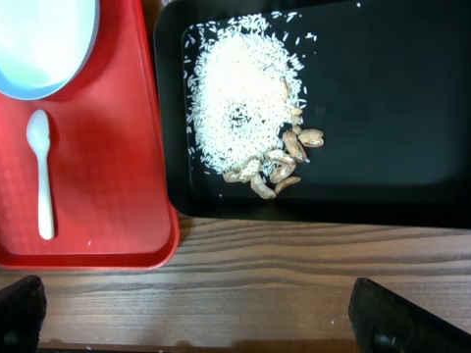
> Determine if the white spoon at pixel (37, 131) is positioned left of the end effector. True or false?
true
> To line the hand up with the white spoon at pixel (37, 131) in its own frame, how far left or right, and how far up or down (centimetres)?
left 18.6 cm / down 3.5 cm
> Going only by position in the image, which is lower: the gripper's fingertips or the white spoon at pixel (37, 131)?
the gripper's fingertips
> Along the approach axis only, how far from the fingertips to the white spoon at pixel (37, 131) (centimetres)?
28.1 cm
